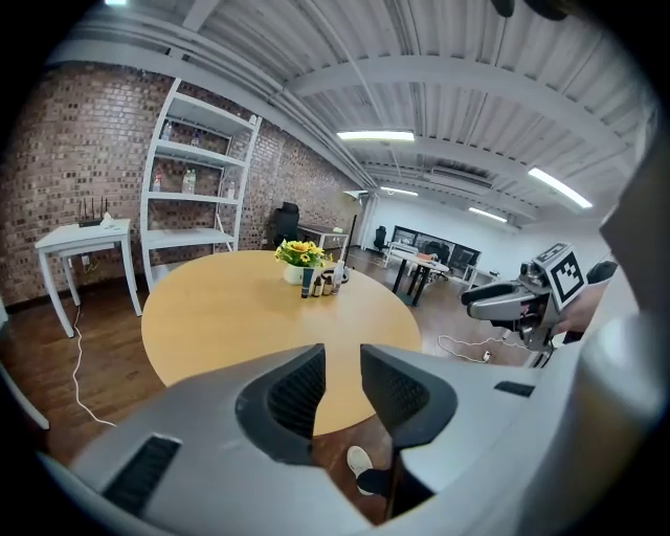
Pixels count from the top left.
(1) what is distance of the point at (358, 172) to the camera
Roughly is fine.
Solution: 423 cm
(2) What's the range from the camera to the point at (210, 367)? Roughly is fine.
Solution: 22 cm
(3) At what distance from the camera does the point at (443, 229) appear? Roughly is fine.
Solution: 505 cm
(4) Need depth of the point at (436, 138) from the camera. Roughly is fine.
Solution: 216 cm
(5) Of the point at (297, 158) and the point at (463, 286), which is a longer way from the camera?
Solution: The point at (463, 286)
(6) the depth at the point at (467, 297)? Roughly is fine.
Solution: 24 cm
